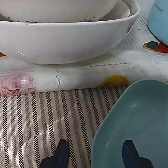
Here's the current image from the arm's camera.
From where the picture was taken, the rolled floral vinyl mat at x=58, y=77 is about 16.0 cm away.
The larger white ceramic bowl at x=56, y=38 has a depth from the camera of 12.1 cm.
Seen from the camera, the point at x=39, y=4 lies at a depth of 11.3 cm.
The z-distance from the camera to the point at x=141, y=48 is 24.4 cm.
